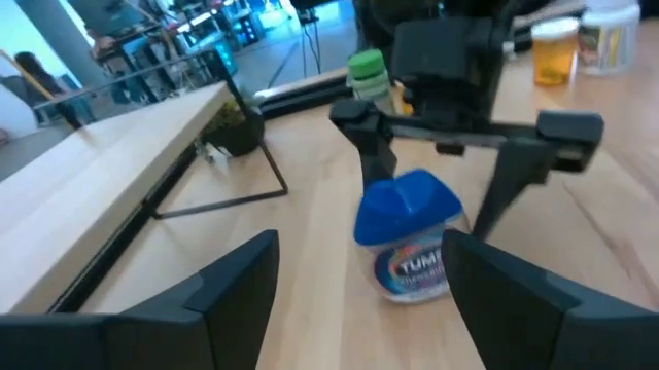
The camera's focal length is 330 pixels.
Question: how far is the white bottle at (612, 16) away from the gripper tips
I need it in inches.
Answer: 16.7 in.

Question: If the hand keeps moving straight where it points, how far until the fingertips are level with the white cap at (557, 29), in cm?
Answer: 31.6 cm.

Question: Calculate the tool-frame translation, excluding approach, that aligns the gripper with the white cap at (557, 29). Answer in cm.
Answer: 24.3 cm right, then 9.8 cm up.

